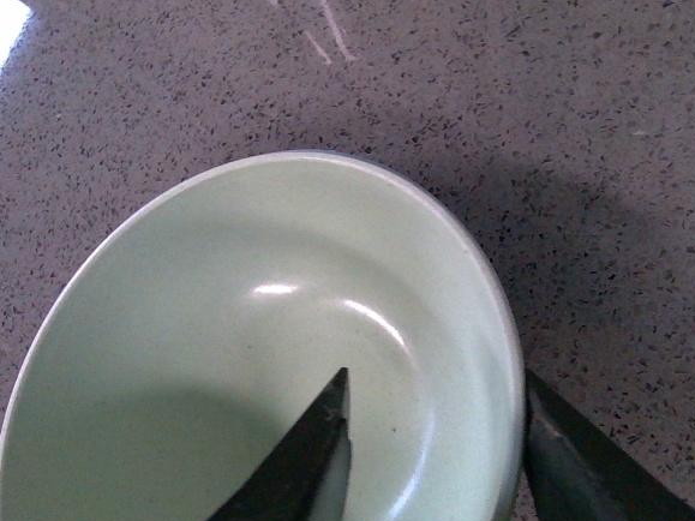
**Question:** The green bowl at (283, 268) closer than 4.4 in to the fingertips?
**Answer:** Yes

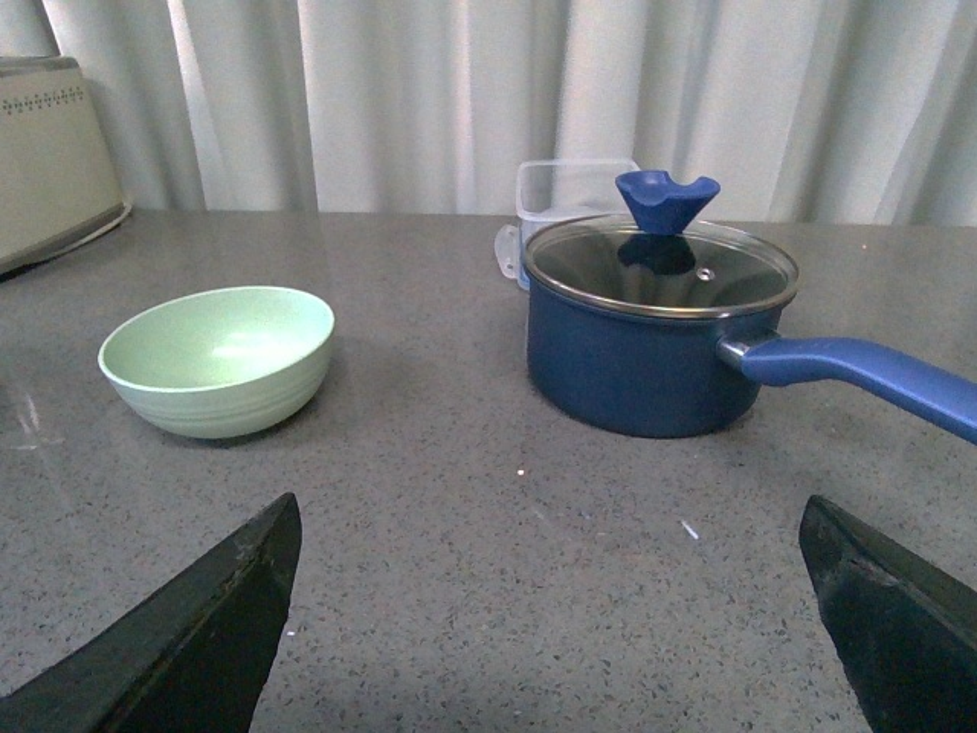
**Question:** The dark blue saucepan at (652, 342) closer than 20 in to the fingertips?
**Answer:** Yes

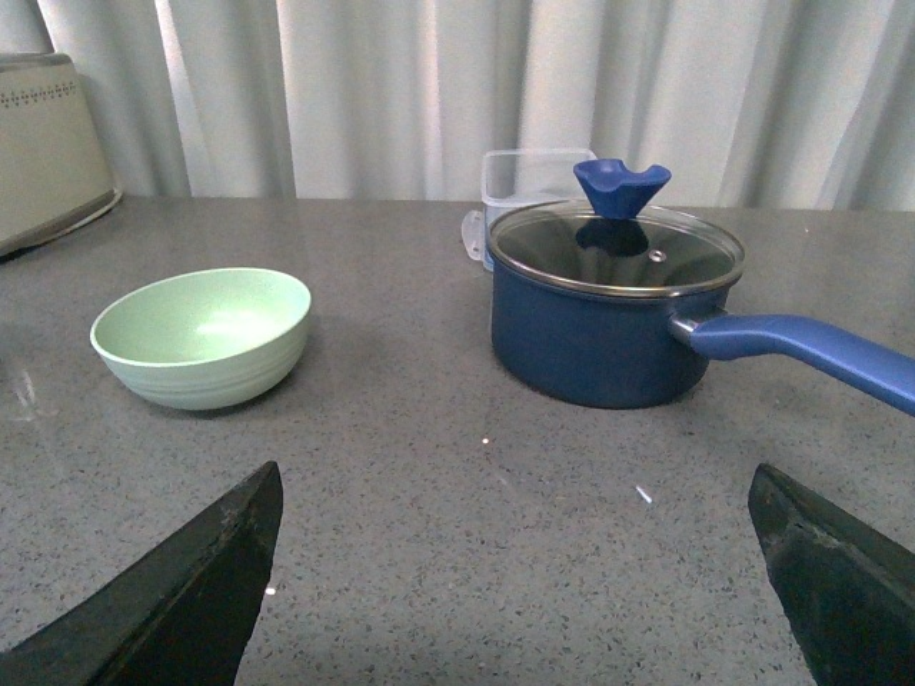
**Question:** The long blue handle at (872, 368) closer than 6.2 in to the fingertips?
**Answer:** No

